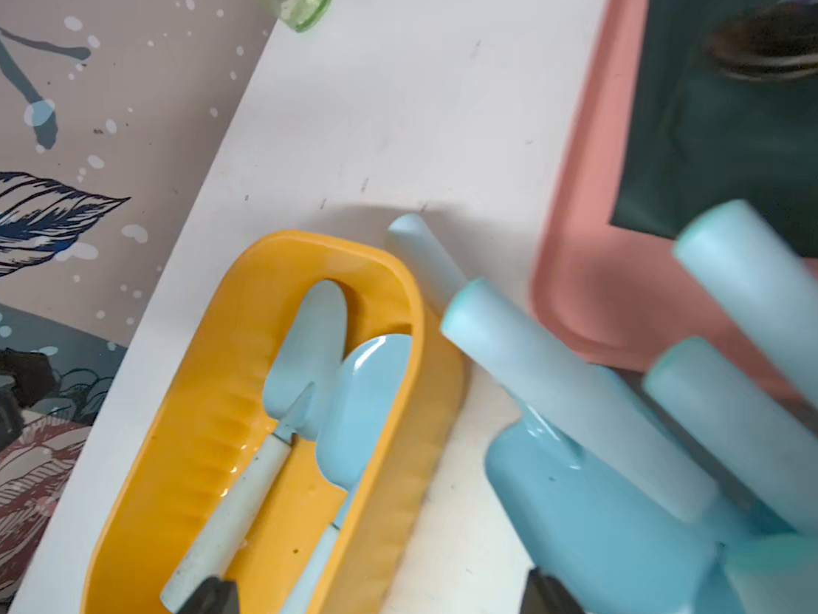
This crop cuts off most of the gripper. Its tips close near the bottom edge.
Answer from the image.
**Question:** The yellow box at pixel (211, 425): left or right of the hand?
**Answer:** Hmm, left.

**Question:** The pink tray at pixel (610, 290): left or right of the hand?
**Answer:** Hmm, right.

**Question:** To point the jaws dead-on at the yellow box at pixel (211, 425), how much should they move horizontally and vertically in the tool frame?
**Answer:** The gripper should go 10.6 cm to the left and 11.2 cm down.

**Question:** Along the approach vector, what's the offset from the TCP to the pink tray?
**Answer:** Approximately 14.8 cm.

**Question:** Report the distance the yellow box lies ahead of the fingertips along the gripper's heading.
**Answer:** 19.2 cm more.

